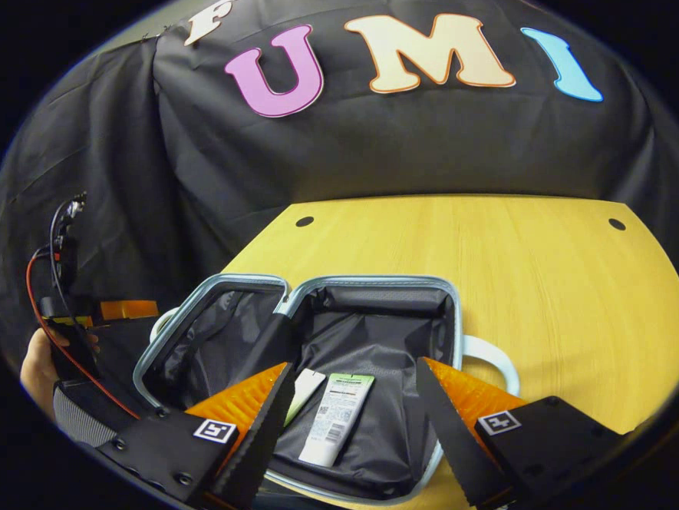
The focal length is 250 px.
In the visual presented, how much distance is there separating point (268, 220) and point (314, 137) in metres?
0.377

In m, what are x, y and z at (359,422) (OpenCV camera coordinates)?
(0.020, 0.220, 0.224)

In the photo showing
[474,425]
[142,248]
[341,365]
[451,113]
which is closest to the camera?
[474,425]

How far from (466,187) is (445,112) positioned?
240 mm

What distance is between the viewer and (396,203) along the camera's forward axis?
65.6cm

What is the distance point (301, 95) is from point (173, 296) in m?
0.882

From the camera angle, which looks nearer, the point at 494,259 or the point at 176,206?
the point at 494,259

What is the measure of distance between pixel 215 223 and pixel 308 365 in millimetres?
794

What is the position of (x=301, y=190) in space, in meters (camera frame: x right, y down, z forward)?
(-0.120, -0.225, 0.731)

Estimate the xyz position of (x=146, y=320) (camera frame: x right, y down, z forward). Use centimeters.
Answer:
(-76.4, 28.3, 71.5)

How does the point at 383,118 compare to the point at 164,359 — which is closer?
the point at 164,359

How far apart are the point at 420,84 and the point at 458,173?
286mm

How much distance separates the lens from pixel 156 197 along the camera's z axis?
0.693 meters

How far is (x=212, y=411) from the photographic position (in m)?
0.077

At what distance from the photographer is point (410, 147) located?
552mm

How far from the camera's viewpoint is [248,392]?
9.9 cm

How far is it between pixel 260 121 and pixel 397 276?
62.1 cm

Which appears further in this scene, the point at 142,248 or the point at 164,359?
the point at 142,248

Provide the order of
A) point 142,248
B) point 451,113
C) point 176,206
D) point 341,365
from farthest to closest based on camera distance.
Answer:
point 176,206, point 142,248, point 451,113, point 341,365

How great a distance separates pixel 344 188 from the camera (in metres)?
0.691

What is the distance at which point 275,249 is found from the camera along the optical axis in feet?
2.039

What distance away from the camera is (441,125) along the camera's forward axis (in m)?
0.486

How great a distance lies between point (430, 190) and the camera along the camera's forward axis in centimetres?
62.4
